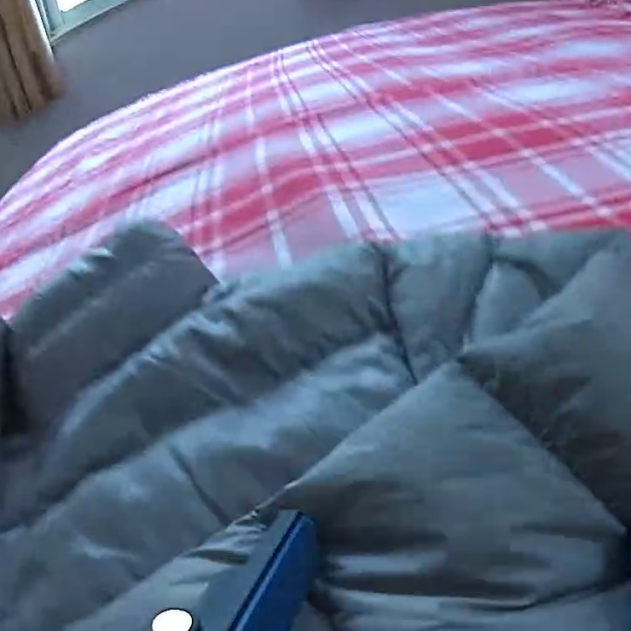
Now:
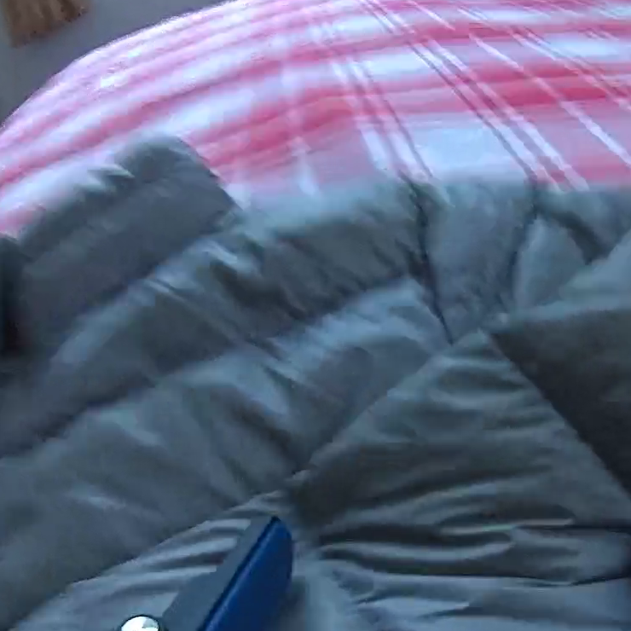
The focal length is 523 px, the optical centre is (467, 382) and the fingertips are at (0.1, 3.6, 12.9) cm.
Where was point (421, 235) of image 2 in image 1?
[387, 293]
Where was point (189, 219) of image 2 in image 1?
[174, 296]
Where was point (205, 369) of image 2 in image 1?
[194, 428]
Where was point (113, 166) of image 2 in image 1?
[100, 249]
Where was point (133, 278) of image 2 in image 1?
[125, 353]
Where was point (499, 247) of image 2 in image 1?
[458, 295]
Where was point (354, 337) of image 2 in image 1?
[329, 387]
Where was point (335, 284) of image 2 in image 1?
[310, 342]
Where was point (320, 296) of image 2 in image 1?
[296, 353]
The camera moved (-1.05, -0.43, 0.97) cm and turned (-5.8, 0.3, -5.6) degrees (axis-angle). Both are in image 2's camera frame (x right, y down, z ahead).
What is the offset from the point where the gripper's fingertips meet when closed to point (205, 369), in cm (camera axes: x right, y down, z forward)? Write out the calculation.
In image 1: (194, 428)
Lens distortion: too large to triangulate
Depth ≈ 13.6 cm
Right of the camera ≈ -7.5 cm
Down from the camera ≈ -0.4 cm
Offset = (right, down, depth) - fingertips = (-7.5, -0.4, 13.6) - (0.1, 3.6, 12.9) = (-7.6, -4.0, 0.7) cm
Between the fingers? no
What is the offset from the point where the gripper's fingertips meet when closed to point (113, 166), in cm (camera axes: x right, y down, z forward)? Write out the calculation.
In image 1: (100, 249)
Lens distortion: too large to triangulate
Depth ≈ 17.8 cm
Right of the camera ≈ -15.7 cm
Down from the camera ≈ -9.6 cm
Offset = (right, down, depth) - fingertips = (-15.7, -9.6, 17.8) - (0.1, 3.6, 12.9) = (-15.8, -13.2, 4.9) cm
Between the fingers? no
